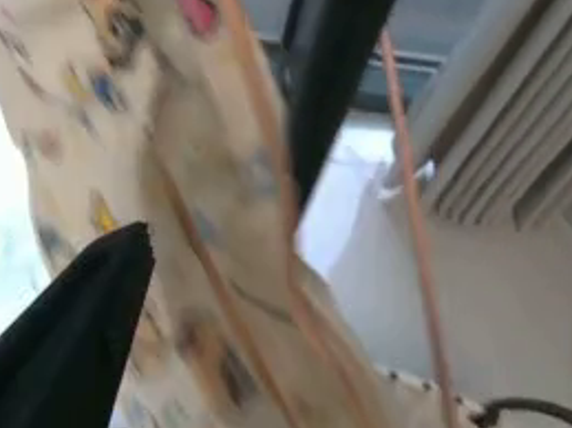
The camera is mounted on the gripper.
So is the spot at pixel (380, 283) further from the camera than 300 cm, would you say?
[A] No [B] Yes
[A]
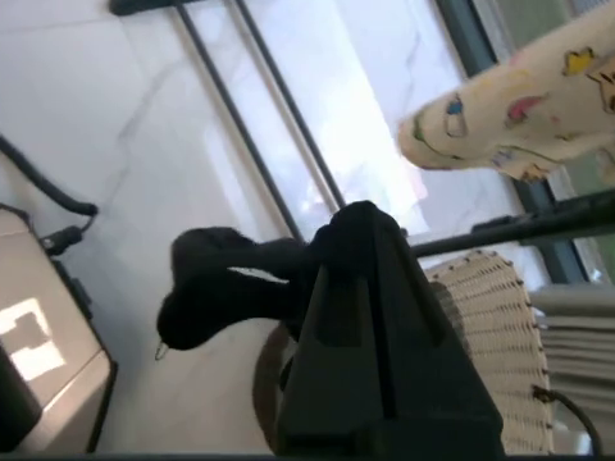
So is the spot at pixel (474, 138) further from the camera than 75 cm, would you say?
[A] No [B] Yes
[A]
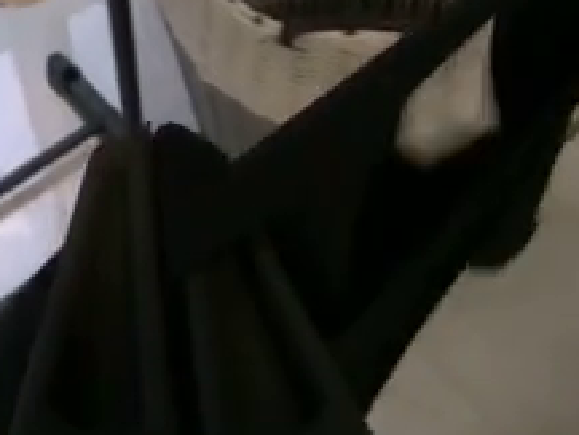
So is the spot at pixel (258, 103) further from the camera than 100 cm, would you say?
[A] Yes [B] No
[B]
